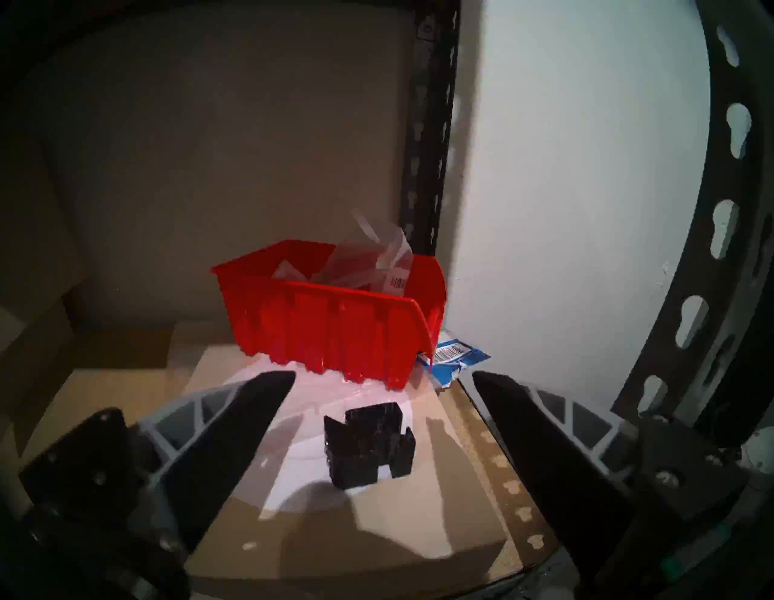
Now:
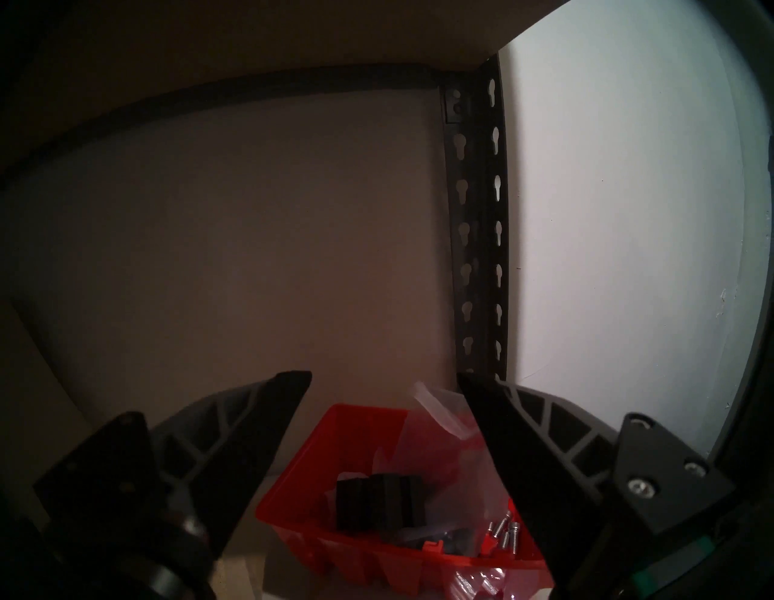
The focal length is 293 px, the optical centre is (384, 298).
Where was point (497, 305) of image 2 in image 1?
[436, 195]
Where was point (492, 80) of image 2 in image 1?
[456, 11]
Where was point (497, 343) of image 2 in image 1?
[433, 229]
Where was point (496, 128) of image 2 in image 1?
[453, 47]
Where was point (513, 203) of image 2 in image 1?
[462, 118]
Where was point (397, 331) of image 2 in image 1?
[352, 206]
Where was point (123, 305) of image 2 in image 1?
[130, 145]
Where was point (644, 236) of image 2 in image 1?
[583, 181]
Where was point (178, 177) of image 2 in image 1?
[199, 47]
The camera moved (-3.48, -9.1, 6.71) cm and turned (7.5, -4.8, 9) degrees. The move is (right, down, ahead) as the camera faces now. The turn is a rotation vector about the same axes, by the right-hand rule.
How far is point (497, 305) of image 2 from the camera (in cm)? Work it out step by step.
Same point in image 1: (436, 195)
Lens distortion: small
Without the rotation = (436, 195) rotated by (-7.5, 4.8, -9) degrees = (446, 227)
Shift in y = 227 - 305 = -78 px
Pixels from centre = 227 - 298 = -71 px
Depth = (focal length * move down - pixels from centre * move ahead) / shift = (293 * (-9.1) - (-71) * 6.71) / (-78) = (-2666.3 - (-476.41)) / (-78) = -2189.89 / (-78) = 28.1 cm
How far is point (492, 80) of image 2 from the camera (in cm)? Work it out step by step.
Same point in image 1: (456, 11)
Lens distortion: too large to triangulate
Depth: about 20.5 cm
